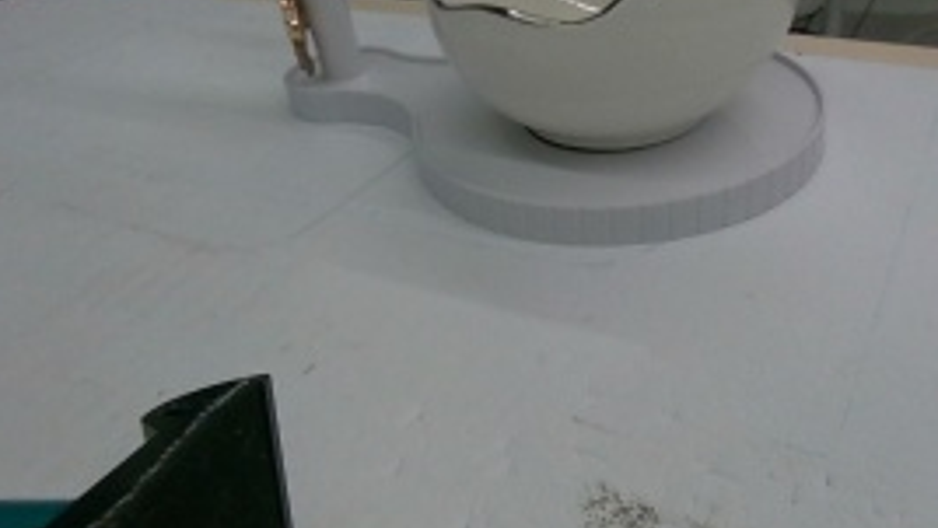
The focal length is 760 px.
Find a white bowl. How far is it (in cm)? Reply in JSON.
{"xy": [607, 47], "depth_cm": 23.2}
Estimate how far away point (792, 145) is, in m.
0.278
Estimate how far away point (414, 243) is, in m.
0.275
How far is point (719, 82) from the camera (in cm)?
25.4
